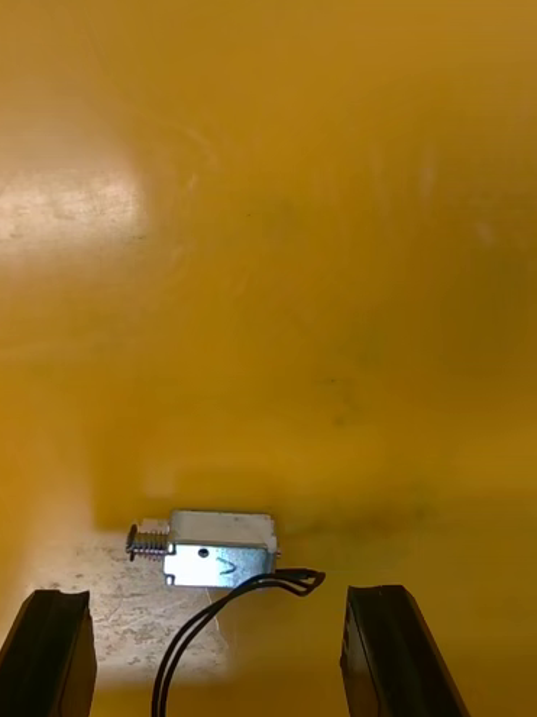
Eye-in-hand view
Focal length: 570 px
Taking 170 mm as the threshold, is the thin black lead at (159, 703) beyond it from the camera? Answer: No.
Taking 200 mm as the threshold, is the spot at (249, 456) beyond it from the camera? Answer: No.
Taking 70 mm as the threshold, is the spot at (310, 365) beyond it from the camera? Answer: Yes.
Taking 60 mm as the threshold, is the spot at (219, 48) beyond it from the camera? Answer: Yes.
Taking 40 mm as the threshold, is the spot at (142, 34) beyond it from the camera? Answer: Yes.
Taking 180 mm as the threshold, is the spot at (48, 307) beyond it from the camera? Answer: No.
